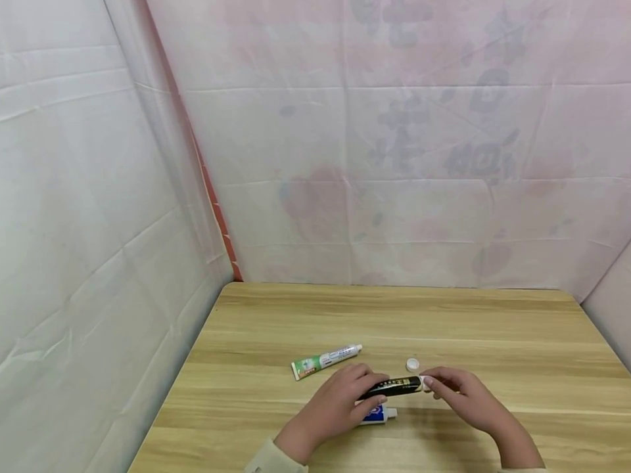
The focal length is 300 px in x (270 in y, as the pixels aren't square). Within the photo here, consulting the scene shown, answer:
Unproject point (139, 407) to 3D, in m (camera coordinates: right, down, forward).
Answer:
(-0.327, 0.357, 0.606)

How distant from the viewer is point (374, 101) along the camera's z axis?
535mm

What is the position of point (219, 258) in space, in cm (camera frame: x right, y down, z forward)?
(-26.3, 6.8, 87.6)

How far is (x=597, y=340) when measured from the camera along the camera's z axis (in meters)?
0.666

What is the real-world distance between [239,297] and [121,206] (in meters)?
0.430

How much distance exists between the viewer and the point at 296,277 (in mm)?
898

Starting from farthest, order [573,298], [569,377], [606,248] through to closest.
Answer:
[573,298] > [606,248] > [569,377]

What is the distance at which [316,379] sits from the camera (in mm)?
659

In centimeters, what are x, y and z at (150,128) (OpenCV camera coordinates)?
(-29.1, -21.3, 57.7)

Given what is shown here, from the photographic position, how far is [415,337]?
731mm

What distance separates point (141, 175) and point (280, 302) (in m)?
0.476

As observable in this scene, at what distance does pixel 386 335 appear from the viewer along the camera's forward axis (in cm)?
74.1

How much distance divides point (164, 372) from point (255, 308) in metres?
0.253

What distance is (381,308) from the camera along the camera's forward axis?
0.814 meters

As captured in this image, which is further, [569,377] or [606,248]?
[606,248]

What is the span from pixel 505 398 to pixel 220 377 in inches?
23.68

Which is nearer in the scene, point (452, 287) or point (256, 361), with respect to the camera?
point (256, 361)

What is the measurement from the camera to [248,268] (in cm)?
89.4

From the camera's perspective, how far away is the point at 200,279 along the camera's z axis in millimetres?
814

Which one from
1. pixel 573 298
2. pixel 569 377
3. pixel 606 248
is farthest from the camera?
pixel 573 298

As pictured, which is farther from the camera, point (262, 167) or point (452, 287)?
point (452, 287)

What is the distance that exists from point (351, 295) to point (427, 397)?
338 millimetres

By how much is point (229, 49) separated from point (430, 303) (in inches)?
30.26
